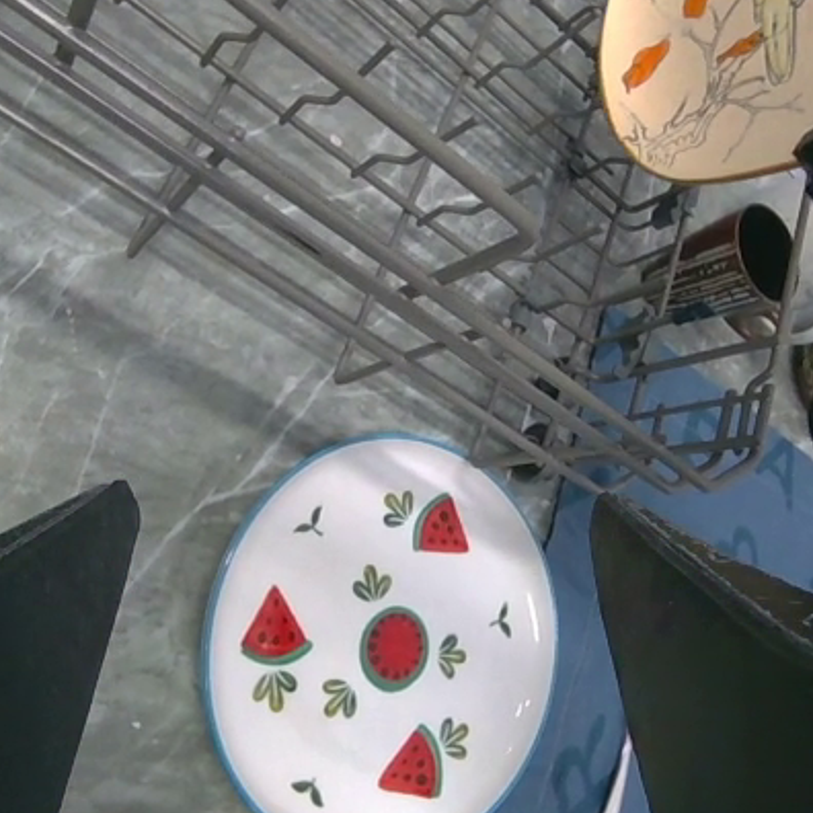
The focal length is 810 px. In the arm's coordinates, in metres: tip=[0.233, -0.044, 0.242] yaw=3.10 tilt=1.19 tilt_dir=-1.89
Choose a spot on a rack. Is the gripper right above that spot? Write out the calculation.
Rack: at (378, 95)
Spot straight below the gripper: (68, 551)
Gap right in the picture: about 0.016 m
Gap up in the picture: about 0.104 m
Picture right, in the arm's axes = (cos(yaw), sin(yaw)) = (cos(3.10), sin(3.10)) = (-0.999, 0.042)
Picture up, in the arm's axes = (-sin(yaw), cos(yaw)) = (-0.042, -0.999)
Move = gap right * picture right + gap up * picture up = 0.016 * (-0.999, 0.042) + 0.104 * (-0.042, -0.999) = (-0.020, -0.103) m
New position = tip + move = (0.233, -0.044) + (-0.020, -0.103) = (0.213, -0.147) m
Length of the move = sqrt((-0.020)^2 + (-0.103)^2) = 0.105 m
Lined up (within 0.02 m)? 0.105 >= 0.02, so no
